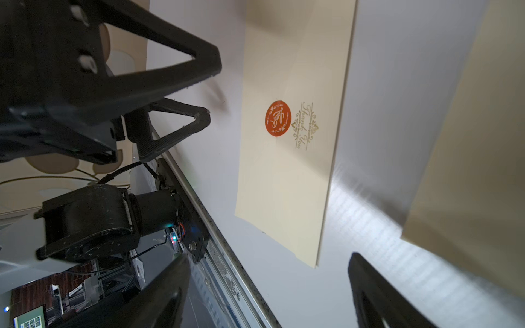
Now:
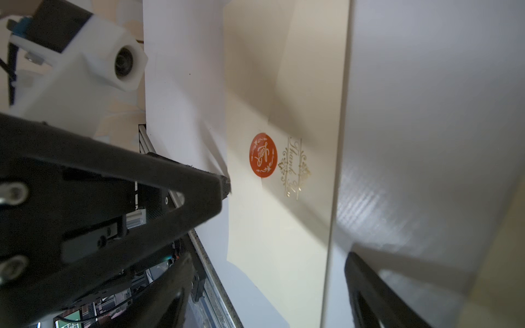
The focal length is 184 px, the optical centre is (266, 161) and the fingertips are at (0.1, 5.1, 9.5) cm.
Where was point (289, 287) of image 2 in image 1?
[293, 221]
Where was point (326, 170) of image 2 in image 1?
[331, 124]
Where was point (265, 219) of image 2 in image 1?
[276, 170]
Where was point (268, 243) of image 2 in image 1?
[277, 190]
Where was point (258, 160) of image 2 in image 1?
[273, 122]
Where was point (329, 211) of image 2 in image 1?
[331, 155]
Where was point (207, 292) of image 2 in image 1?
[210, 252]
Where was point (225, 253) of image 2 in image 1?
[233, 210]
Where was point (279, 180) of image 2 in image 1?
[291, 137]
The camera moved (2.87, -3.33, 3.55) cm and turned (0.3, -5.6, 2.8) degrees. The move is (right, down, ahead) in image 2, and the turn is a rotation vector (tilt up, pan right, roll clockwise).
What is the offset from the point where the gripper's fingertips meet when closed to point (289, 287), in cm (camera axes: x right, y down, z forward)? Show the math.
In image 1: (293, 221)
Lens distortion: small
With the camera's turn undone = (293, 221) rotated by (-0.3, 5.6, -2.8) degrees = (315, 221)
Parallax in y = 221 - 287 = -66 px
Pixels from centre = 221 - 161 = 60 px
Depth = (focal length * move down - pixels from centre * move ahead) / parallax = (184 * (-3.33) - 60 * 3.55) / (-66) = (-612.72 - 213) / (-66) = -825.72 / (-66) = 12.5 cm
Right of the camera: about 1.5 cm
Down from the camera: about 8.0 cm
From the fingertips = (right, down, depth) - fingertips = (1.5, 8.0, 12.5) - (0.1, 5.1, 9.5) = (1.4, 2.9, 3.0) cm
Between the fingers? no
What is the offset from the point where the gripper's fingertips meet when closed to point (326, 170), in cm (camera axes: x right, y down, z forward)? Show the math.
In image 1: (331, 124)
Lens distortion: small
With the camera's turn undone = (331, 124) rotated by (-0.3, 5.6, -2.8) degrees = (350, 120)
Parallax in y = 120 - 170 = -50 px
Pixels from centre = 120 - 161 = -41 px
Depth = (focal length * move down - pixels from centre * move ahead) / parallax = (184 * (-3.33) - (-41) * 3.55) / (-50) = (-612.72 - (-145.55)) / (-50) = -467.17 / (-50) = 9.3 cm
Right of the camera = (x - centre x) * depth / focal length = (326 - 266) * 9.3 / 184 = 3.0 cm
Down from the camera = (y - centre y) * depth / focal length = (170 - 161) * 9.3 / 184 = 0.5 cm
From the fingertips = (right, down, depth) - fingertips = (3.0, 0.5, 9.3) - (0.1, 5.1, 9.5) = (2.9, -4.6, -0.2) cm
Between the fingers? no
